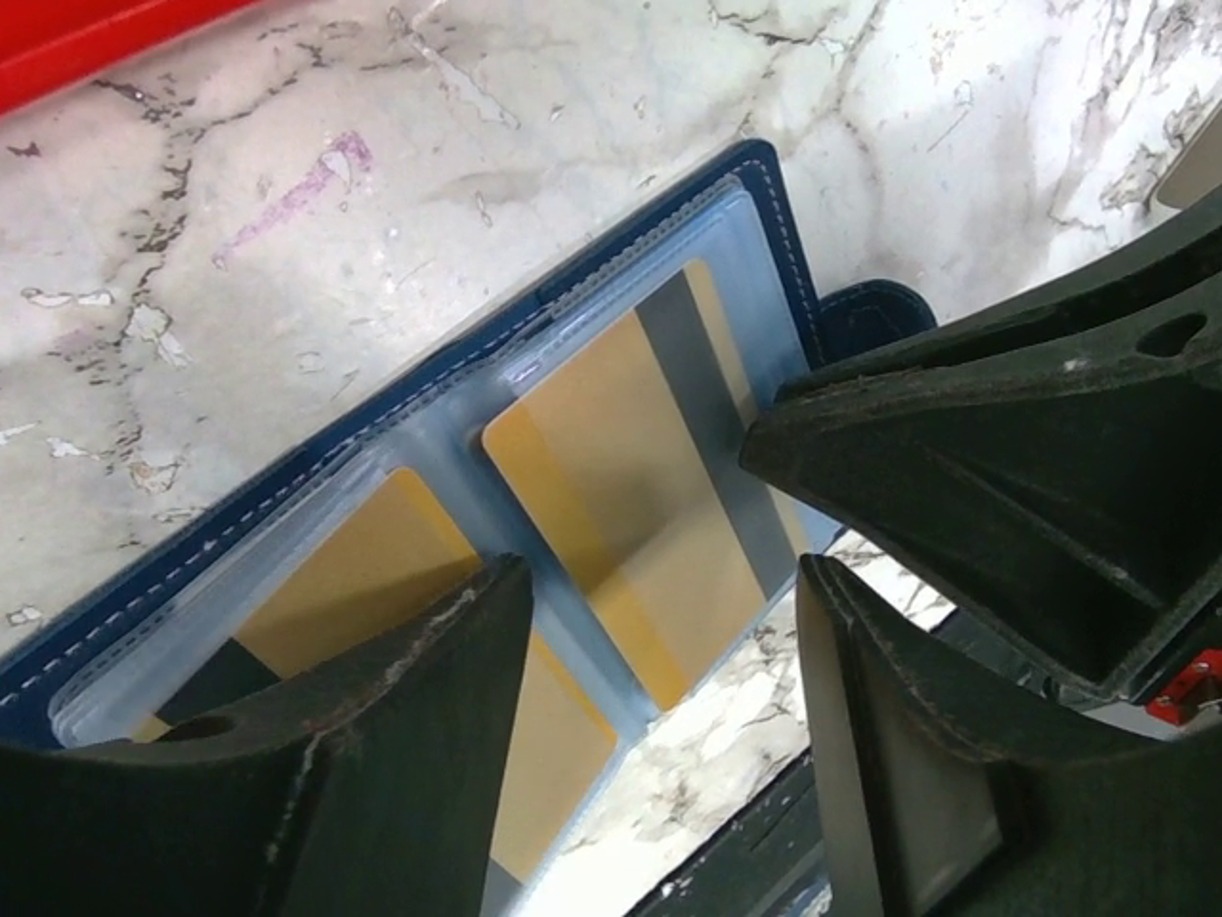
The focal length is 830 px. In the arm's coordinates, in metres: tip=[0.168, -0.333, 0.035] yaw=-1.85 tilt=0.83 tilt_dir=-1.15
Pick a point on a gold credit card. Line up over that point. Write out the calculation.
Gold credit card: at (671, 533)
Where the gripper would land: (617, 544)
Offset right in the image ~ 0.014 m
Offset up in the image ~ -0.001 m
Image right, in the arm's axes = (cos(yaw), sin(yaw)) = (cos(-1.85), sin(-1.85)) = (-0.276, -0.961)
Image up, in the arm's axes = (-sin(yaw), cos(yaw)) = (0.961, -0.276)
Move = offset right * image right + offset up * image up = 0.014 * (-0.276, -0.961) + (-0.001) * (0.961, -0.276) = (-0.005, -0.013) m
Goal = tip + move = (0.168, -0.333) + (-0.005, -0.013) = (0.163, -0.346) m
Distance to move = sqrt((-0.005)**2 + (-0.013)**2) = 0.014 m
Lined up already (within 0.02 m)? 0.014 < 0.02, so yes
